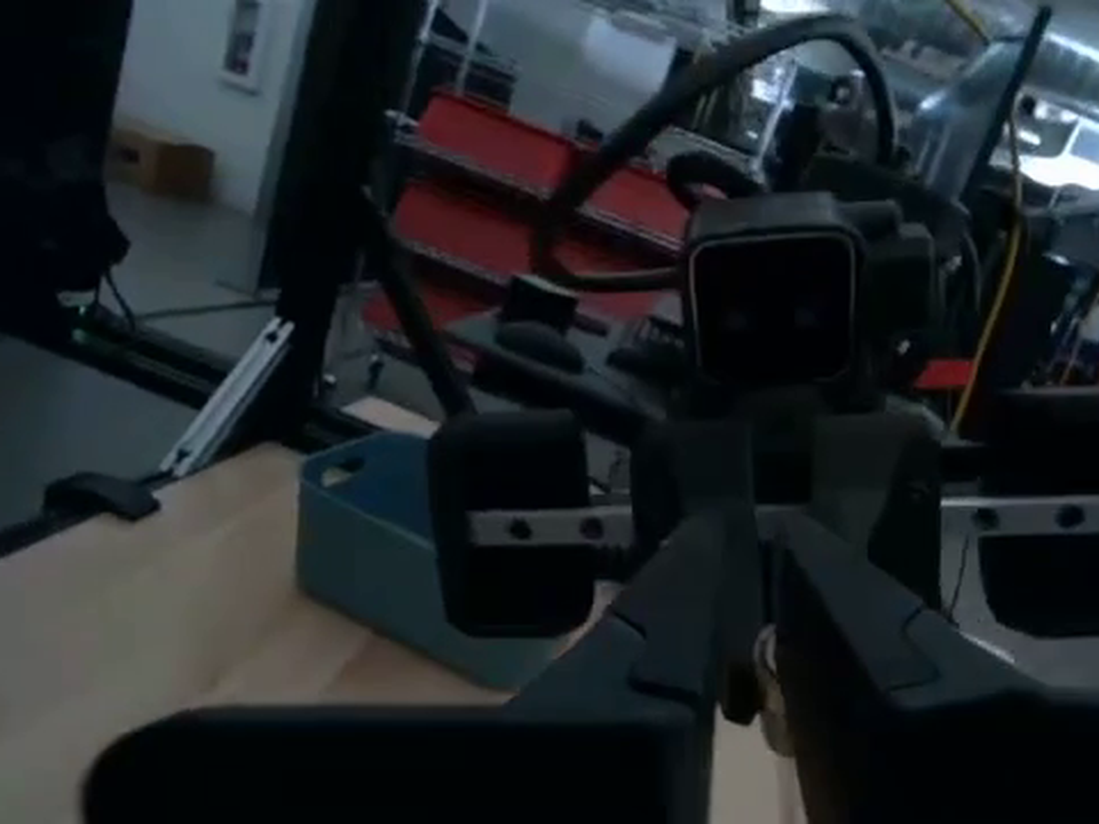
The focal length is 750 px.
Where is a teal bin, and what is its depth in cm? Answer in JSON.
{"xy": [365, 536], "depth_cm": 45.1}
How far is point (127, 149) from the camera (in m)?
4.27
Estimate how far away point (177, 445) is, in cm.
56.1
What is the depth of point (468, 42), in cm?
368.4
